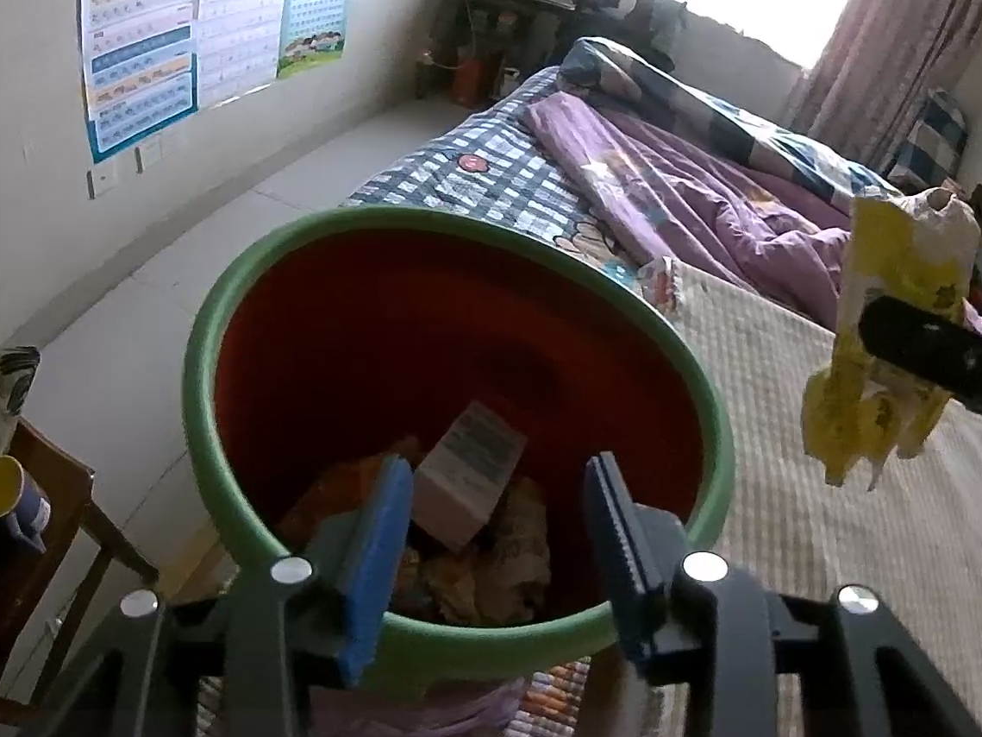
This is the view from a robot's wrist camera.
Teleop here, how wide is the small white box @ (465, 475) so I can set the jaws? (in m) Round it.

Best guess: 0.05 meters.

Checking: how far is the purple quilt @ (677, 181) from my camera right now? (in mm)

Maybe 1325 millimeters.

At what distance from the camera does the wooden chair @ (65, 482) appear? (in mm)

Roughly 495 millimeters from the viewpoint.

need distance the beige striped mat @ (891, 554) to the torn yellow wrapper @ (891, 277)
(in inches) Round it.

Looks like 11 inches.

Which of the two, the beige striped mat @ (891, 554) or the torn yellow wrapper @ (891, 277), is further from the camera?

The beige striped mat is farther.

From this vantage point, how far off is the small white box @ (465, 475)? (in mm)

Roughly 309 millimeters from the viewpoint.

